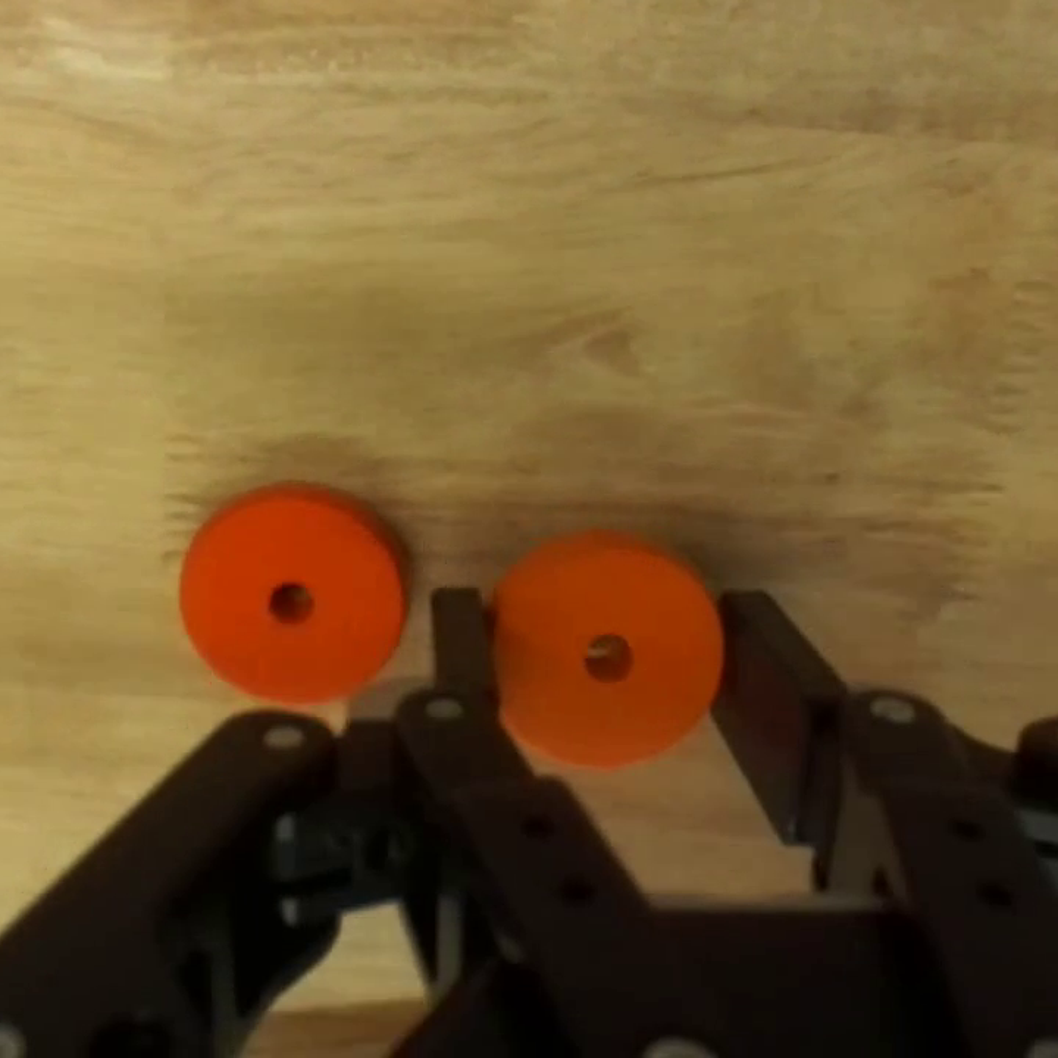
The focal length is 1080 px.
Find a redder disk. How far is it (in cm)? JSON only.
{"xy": [326, 634], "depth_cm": 17.1}
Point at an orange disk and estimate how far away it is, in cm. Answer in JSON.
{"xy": [598, 706], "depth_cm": 16.1}
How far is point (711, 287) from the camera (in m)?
0.16
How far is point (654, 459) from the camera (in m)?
0.17
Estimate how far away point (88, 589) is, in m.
0.18
